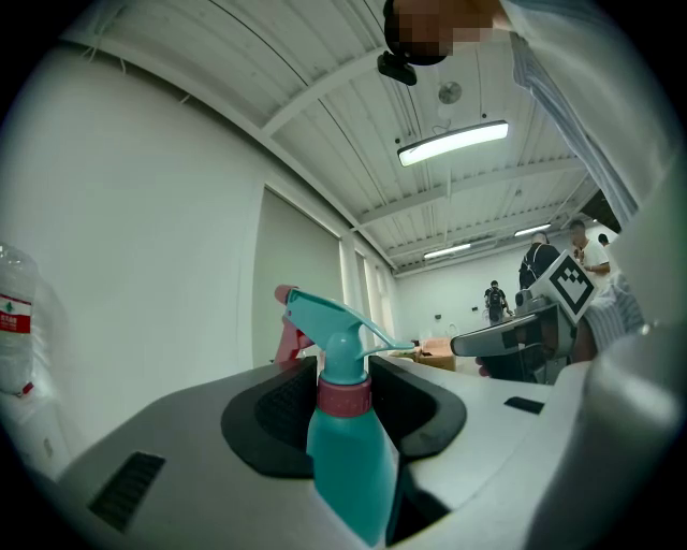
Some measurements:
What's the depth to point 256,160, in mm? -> Close to 1225 mm.
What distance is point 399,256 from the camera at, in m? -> I'd estimate 4.376 m.
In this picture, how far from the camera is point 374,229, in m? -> Its depth is about 3.373 m.
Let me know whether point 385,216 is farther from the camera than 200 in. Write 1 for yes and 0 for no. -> 0
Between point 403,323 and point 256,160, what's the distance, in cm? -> About 521.8 cm apart.
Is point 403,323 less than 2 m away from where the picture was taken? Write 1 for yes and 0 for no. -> 0
